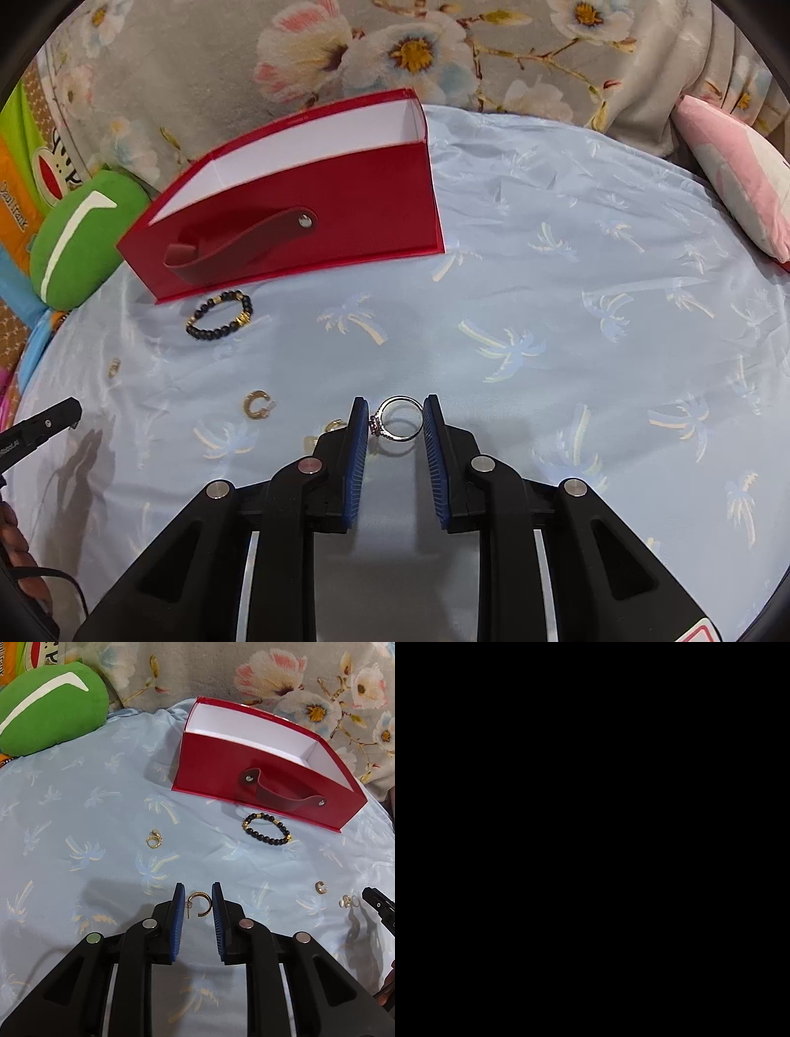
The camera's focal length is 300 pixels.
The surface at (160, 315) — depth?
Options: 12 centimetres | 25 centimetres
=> 25 centimetres
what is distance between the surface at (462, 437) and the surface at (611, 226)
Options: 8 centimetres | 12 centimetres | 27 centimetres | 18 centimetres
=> 27 centimetres
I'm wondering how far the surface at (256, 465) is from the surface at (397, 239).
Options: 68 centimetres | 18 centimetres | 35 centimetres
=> 18 centimetres
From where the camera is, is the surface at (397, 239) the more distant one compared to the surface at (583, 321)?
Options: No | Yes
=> Yes
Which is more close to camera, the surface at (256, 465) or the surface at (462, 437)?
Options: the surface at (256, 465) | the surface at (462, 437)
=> the surface at (462, 437)
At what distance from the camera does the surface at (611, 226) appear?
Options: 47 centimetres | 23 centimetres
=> 23 centimetres
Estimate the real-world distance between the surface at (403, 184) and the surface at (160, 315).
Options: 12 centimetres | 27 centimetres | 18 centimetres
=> 27 centimetres
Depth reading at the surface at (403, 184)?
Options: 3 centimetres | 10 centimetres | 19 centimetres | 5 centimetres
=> 19 centimetres
